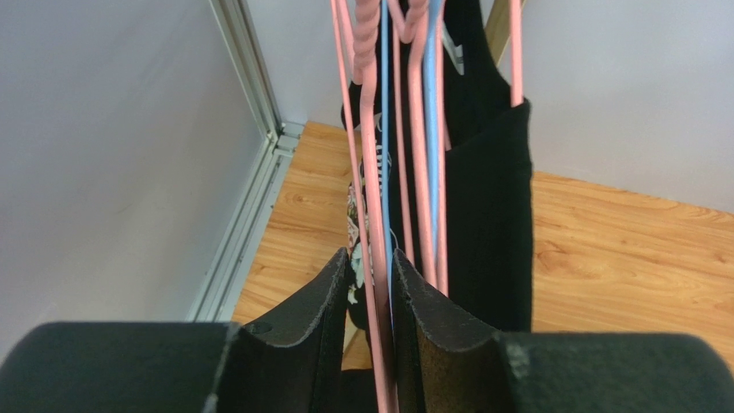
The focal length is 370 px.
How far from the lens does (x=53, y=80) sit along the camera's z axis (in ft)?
0.95

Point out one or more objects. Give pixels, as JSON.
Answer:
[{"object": "thin pink clothes hanger", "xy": [375, 284]}]

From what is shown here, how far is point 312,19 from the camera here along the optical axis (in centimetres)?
48.1

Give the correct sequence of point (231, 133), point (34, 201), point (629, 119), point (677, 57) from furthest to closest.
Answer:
point (231, 133) → point (629, 119) → point (677, 57) → point (34, 201)

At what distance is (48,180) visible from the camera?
30.4cm

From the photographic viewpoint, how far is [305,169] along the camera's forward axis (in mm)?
632

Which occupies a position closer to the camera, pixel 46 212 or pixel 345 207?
pixel 46 212

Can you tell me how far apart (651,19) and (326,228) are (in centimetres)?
46.9

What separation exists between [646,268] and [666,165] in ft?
0.53

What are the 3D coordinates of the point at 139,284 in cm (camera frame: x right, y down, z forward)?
(-27.2, 9.3, 44.4)

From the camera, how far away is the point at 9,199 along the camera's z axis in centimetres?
27.7

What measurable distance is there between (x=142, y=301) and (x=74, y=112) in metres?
0.24

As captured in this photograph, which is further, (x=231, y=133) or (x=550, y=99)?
(x=231, y=133)

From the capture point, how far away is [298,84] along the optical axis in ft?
1.96

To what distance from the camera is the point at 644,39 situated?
0.40 metres

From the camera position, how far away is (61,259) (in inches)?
13.07

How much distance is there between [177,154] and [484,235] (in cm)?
41.3

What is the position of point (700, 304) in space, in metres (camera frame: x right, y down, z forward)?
(0.498, 0.146, 0.544)
